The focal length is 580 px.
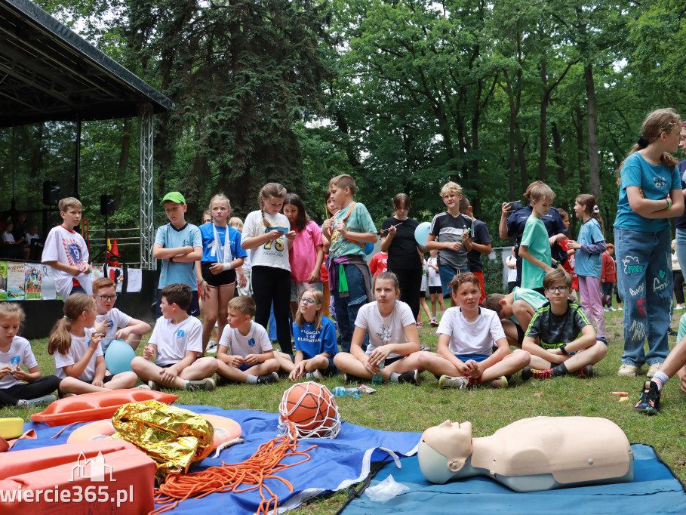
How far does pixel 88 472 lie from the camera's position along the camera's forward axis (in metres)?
2.17

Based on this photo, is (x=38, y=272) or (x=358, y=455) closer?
(x=358, y=455)

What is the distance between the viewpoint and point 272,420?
369cm

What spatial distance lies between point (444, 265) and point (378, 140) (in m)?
17.5

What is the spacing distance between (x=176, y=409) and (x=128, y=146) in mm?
22472

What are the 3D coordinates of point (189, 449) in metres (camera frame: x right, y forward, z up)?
(-0.74, 2.81, -0.92)

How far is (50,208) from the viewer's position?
15.4 m

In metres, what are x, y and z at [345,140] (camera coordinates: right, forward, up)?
(0.10, 23.27, 4.66)

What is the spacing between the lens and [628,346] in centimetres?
460

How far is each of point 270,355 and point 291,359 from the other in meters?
0.35

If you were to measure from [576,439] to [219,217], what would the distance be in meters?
4.75

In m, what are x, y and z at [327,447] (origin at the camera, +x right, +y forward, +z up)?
(-0.08, 3.12, -1.02)

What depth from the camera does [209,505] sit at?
2402 mm

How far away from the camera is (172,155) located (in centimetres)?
1808

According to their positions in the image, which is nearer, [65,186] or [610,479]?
[610,479]

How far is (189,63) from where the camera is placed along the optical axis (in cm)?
1835

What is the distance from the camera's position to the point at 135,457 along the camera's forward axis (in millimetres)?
2345

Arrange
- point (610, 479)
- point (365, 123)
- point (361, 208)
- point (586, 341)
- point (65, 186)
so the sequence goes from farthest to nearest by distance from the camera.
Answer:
point (365, 123)
point (65, 186)
point (361, 208)
point (586, 341)
point (610, 479)

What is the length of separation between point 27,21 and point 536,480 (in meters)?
10.7

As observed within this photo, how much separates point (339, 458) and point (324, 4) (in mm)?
18527

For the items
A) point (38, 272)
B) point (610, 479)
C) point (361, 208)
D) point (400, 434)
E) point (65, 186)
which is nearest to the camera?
point (610, 479)

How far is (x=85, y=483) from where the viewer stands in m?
2.15
